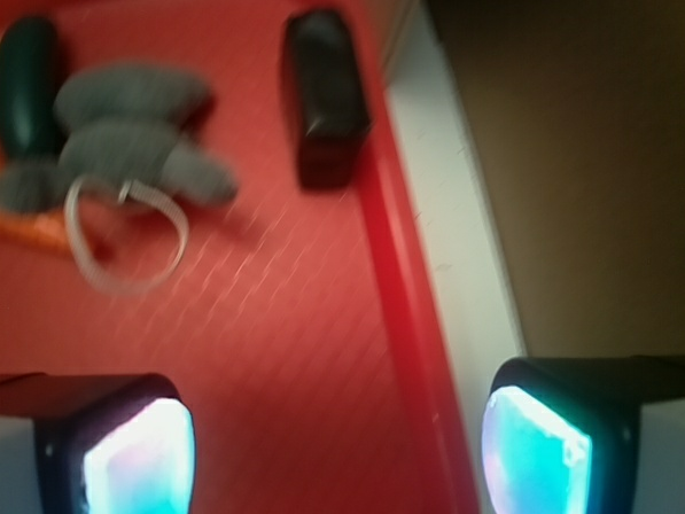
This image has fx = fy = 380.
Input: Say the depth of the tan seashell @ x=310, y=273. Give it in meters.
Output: Not found.
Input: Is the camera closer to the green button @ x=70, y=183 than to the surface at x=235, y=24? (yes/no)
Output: Not found.
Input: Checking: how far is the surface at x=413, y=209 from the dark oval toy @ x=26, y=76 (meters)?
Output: 0.154
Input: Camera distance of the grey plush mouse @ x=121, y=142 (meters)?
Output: 0.105
